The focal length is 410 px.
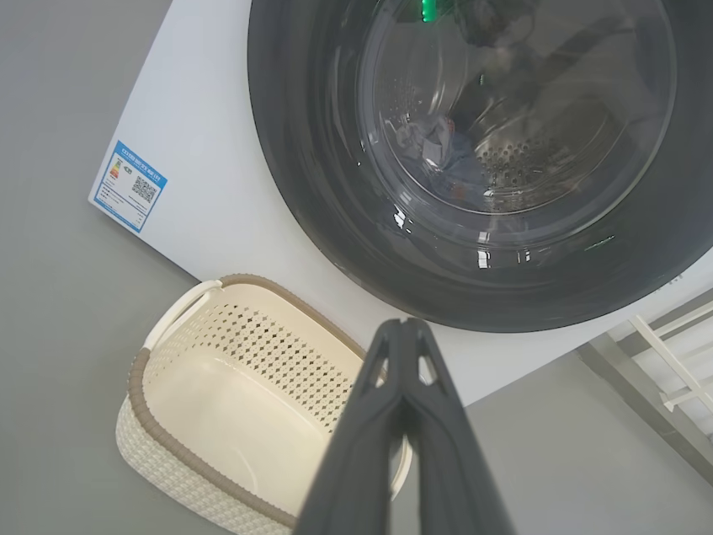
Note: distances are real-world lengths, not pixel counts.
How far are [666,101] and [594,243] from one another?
148 millimetres

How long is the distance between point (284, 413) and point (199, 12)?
0.48 metres

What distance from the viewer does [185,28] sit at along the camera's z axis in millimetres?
423

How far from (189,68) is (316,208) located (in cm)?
18.6

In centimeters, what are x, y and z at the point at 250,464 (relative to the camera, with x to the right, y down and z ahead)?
(-12.9, 24.5, 51.6)

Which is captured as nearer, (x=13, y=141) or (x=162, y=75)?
(x=162, y=75)

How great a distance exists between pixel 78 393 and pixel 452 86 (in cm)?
50.0

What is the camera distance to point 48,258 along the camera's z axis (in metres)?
0.52

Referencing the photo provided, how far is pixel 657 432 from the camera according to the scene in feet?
5.01

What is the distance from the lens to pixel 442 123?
440mm

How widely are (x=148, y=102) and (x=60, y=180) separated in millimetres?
215

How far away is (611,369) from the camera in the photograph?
145.2 centimetres

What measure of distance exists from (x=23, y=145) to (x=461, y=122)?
1.863 ft

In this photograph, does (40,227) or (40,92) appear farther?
(40,92)

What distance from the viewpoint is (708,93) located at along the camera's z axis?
1.016 feet

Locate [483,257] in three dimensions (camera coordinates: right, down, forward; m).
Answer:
(0.149, -0.011, 0.465)

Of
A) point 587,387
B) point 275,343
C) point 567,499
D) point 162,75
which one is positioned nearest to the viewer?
point 162,75

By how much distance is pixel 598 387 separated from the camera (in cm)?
141.4

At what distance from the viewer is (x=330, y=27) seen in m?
0.37

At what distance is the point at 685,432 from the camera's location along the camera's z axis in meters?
1.52

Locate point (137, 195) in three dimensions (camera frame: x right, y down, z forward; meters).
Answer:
(-0.267, -0.088, 0.548)

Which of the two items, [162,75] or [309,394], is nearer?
[162,75]

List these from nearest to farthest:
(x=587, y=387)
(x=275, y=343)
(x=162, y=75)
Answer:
1. (x=162, y=75)
2. (x=275, y=343)
3. (x=587, y=387)
